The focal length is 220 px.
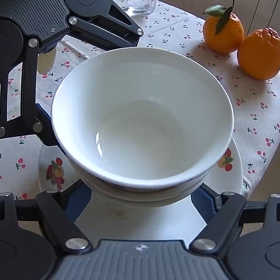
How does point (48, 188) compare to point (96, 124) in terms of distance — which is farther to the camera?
point (48, 188)

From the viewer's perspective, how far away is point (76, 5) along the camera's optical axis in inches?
5.94

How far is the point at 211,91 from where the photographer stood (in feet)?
0.437

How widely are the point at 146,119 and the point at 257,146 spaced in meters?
0.175

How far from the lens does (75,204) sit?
0.107 metres

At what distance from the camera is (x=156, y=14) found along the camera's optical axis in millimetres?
430

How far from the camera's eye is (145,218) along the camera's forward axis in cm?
17.8

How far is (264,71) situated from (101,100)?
0.927ft

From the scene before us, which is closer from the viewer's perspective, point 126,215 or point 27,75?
point 27,75

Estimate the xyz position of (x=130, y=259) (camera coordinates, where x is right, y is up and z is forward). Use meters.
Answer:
(-0.003, -0.032, 0.051)

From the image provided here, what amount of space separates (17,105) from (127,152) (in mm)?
210

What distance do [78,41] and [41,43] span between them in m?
0.242

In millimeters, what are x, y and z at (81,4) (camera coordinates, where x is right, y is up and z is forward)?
(-50, 115, 154)

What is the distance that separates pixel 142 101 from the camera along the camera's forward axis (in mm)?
158

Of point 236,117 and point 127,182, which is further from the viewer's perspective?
point 236,117

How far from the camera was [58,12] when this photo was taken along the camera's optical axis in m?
0.142

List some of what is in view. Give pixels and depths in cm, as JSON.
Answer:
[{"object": "fruit-printed plate", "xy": [53, 173], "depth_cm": 21.6}]

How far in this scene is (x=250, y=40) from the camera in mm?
284
